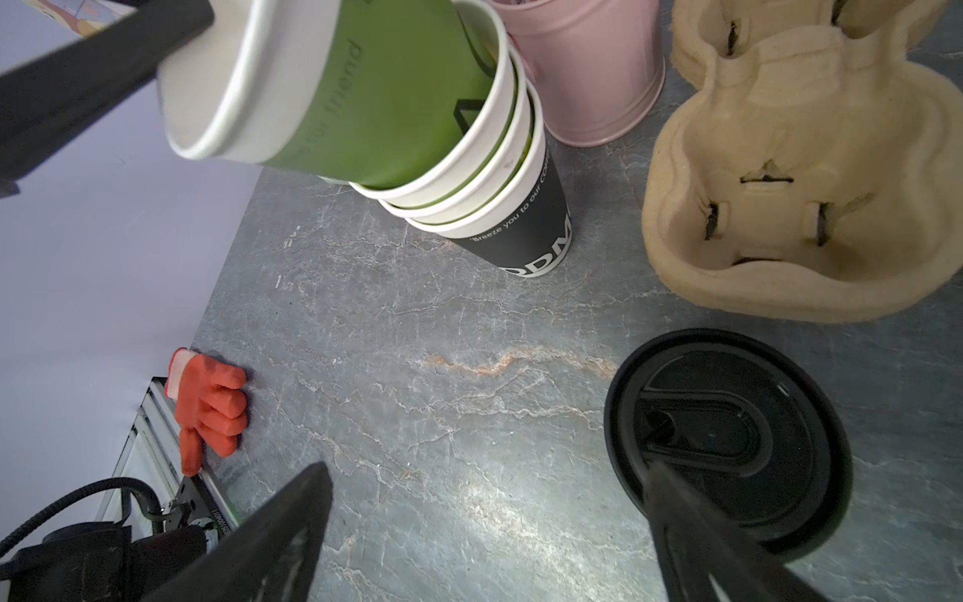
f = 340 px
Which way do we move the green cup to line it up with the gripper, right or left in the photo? right
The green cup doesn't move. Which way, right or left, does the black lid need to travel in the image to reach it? left
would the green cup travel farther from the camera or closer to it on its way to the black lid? farther
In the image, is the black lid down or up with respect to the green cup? down
